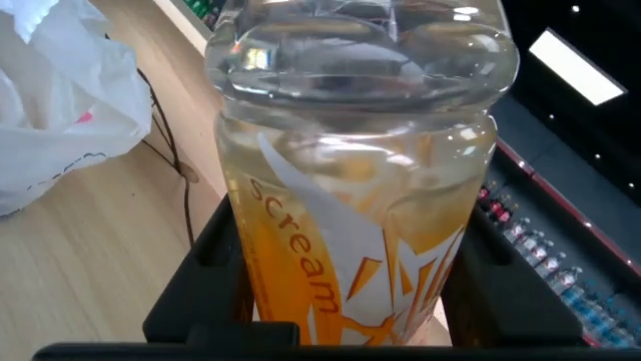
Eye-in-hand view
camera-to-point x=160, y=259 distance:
310mm.
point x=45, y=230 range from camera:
244mm.
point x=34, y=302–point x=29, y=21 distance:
191mm.
